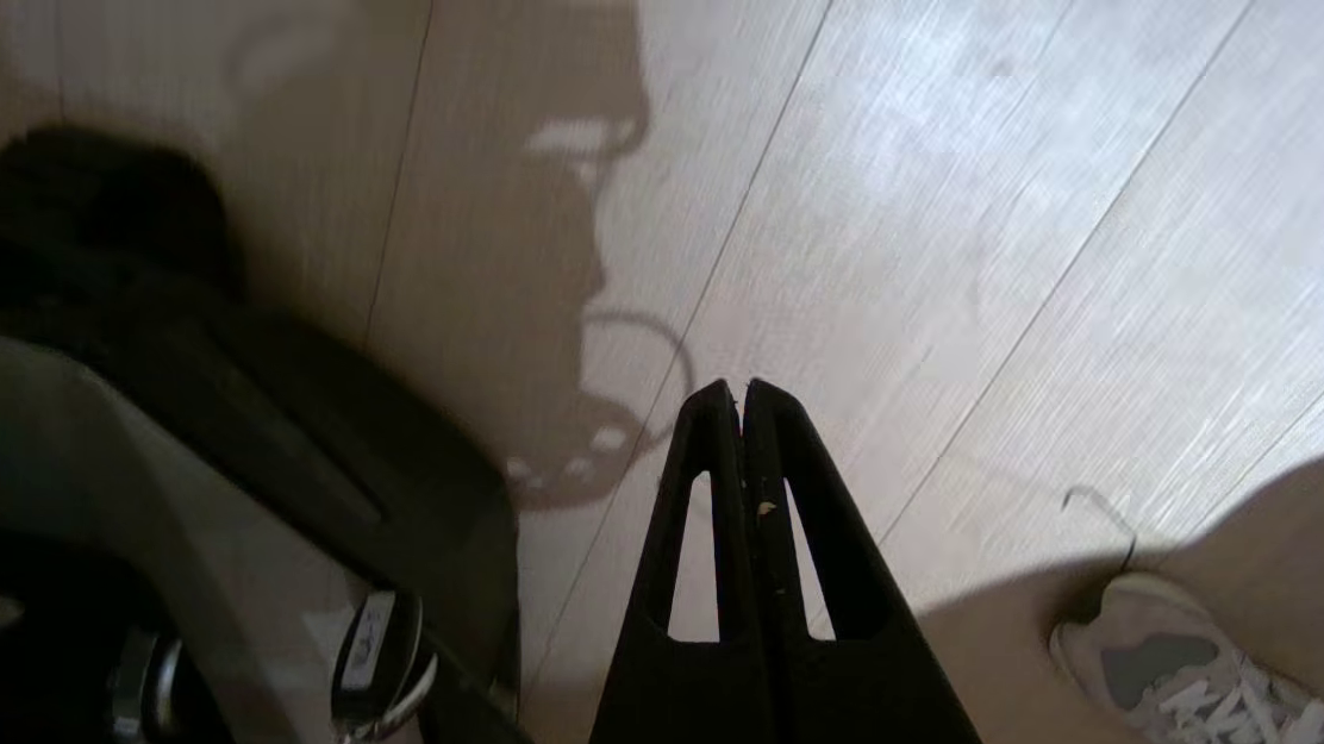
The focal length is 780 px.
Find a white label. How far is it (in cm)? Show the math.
Pixel: (379, 602)
Edges: (353, 689), (381, 592)
Span in pixels = sqrt((381 - 353)^2 + (689 - 592)^2) = 101 px
Real span: about 3.9 cm
Distance from the camera = focal length * real span / span in pixels = 780 * 3.9 / 101 = 30.1 cm
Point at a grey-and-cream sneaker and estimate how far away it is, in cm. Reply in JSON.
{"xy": [1151, 658], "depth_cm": 55.6}
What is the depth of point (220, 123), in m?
0.472
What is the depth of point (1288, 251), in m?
0.470
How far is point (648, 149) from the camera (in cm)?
46.5
